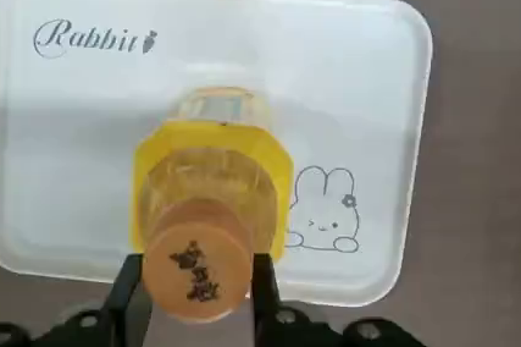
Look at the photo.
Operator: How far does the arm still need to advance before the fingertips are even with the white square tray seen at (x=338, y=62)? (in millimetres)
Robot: about 183 mm
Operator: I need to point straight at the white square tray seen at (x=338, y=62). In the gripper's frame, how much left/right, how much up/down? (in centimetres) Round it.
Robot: 9 cm to the right, 7 cm up
